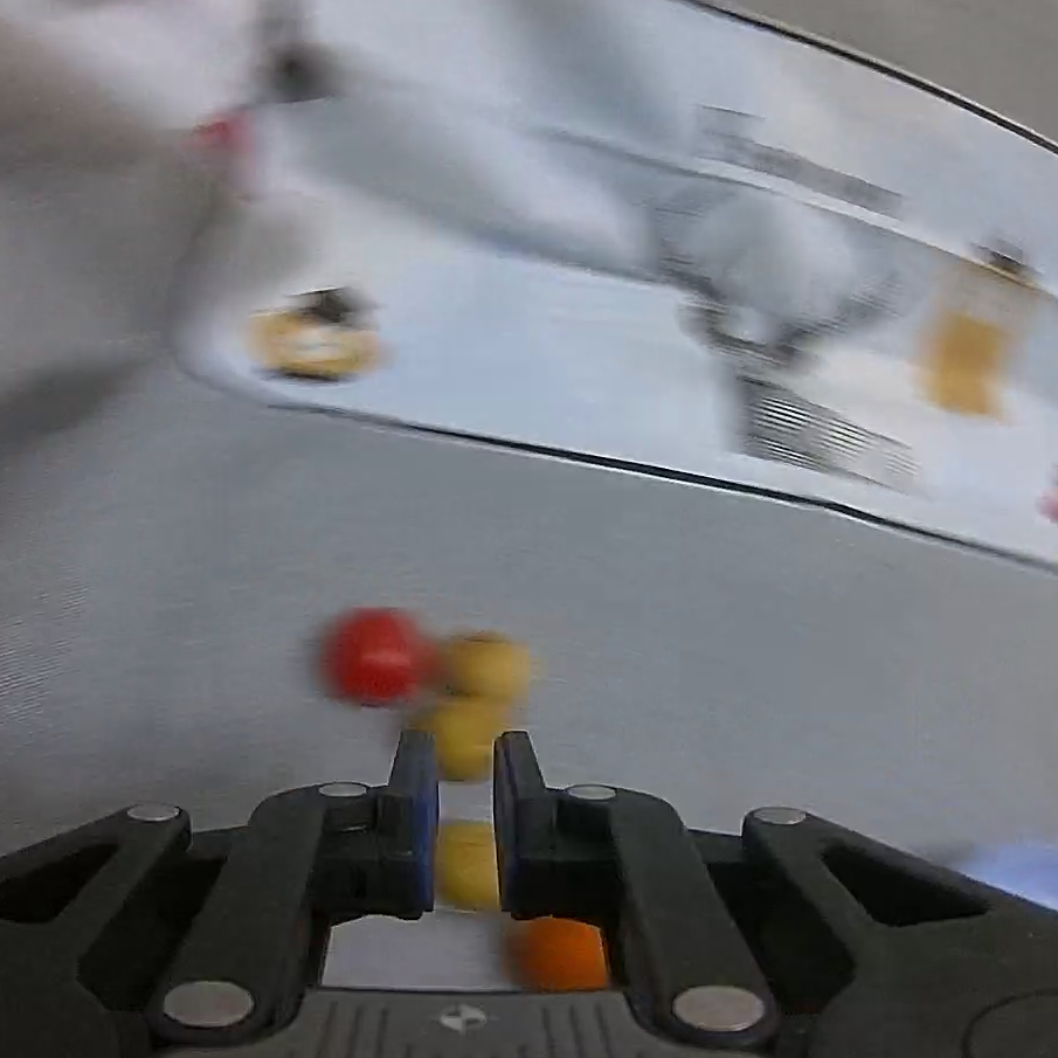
Of the two ends of the x-interval covering the red tomato at <378, 654> and the plastic-wrapped orange at <553, 954>, which, right or left, is set by the red tomato at <378, 654>? Format: JSON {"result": "left"}
If the plastic-wrapped orange at <553, 954> and the red tomato at <378, 654> swapped places, would the plastic-wrapped orange at <553, 954> end up farther left in the picture? Format: JSON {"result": "yes"}
